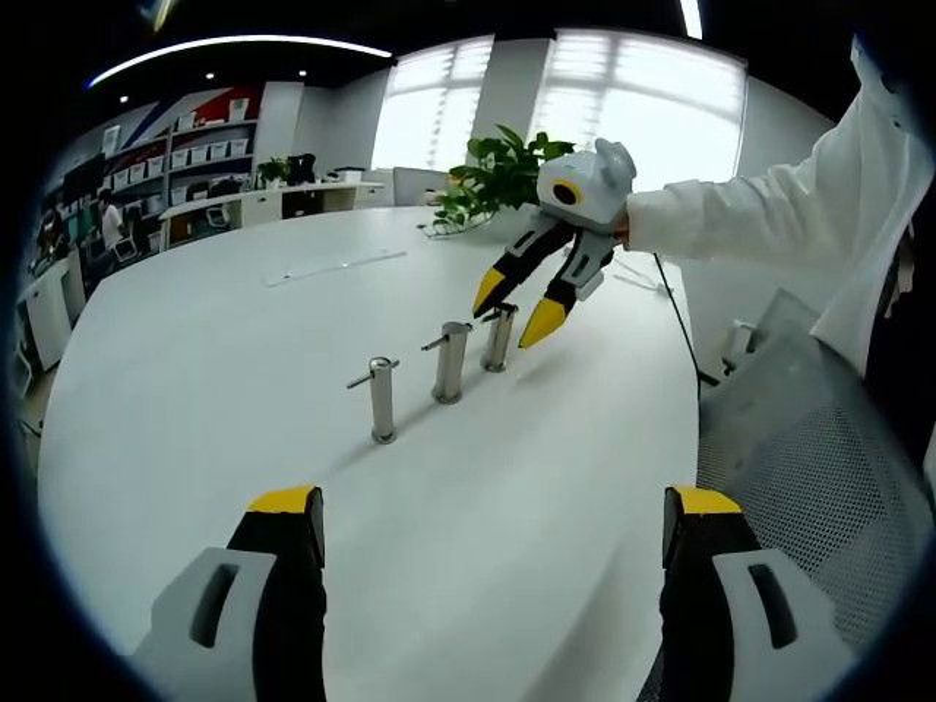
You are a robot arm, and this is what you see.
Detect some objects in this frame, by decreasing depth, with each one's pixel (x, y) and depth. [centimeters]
1. green potted plant: [272, 173], 214.4 cm
2. green potted plant: [505, 173], 75.4 cm
3. metal cylinder with pin: [493, 359], 29.8 cm
4. metal cylinder with pin: [451, 345], 22.4 cm
5. metal cylinder with pin: [379, 376], 17.4 cm

